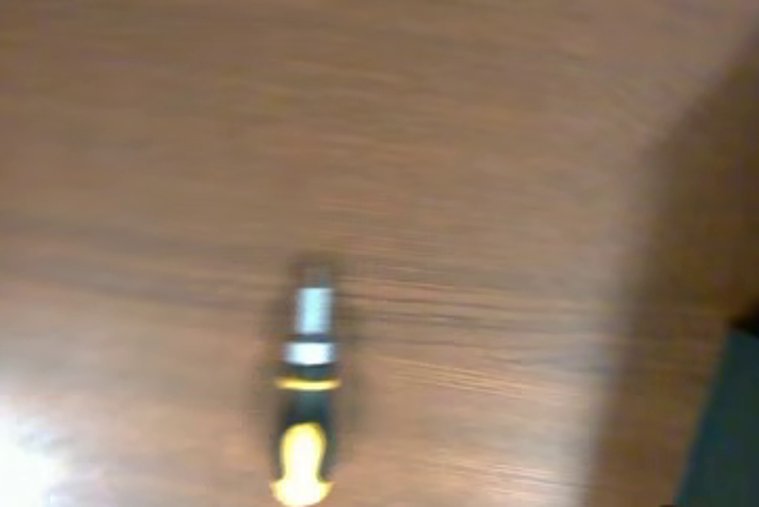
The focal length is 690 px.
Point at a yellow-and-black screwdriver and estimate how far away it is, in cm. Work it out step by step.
Location: (308, 383)
Endpoints: (300, 506), (314, 267)
Span in pixels = sqrt((314 - 300)**2 + (506 - 267)**2) = 239 px
Real span ~ 12.0 cm
Depth = focal length * real span / span in pixels = 690 * 12.0 / 239 = 34.6 cm
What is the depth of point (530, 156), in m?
0.318
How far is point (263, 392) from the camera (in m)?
0.356
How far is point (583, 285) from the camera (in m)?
0.330
